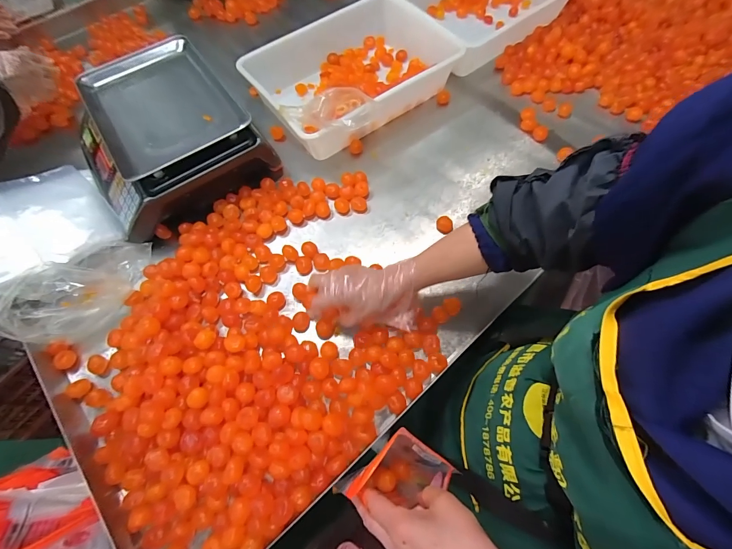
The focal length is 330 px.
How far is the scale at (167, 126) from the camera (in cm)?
66.2
